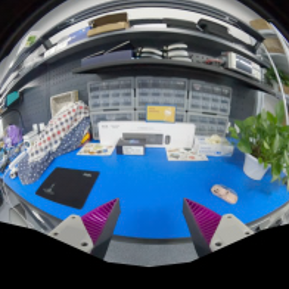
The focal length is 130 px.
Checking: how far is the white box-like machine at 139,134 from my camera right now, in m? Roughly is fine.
0.70 m
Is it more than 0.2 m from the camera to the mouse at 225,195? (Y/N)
Y
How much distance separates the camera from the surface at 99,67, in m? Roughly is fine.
0.50 m
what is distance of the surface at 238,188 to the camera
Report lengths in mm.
392 mm
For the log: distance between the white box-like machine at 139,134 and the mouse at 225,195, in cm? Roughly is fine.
51 cm
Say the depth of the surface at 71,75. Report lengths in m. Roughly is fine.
0.78 m
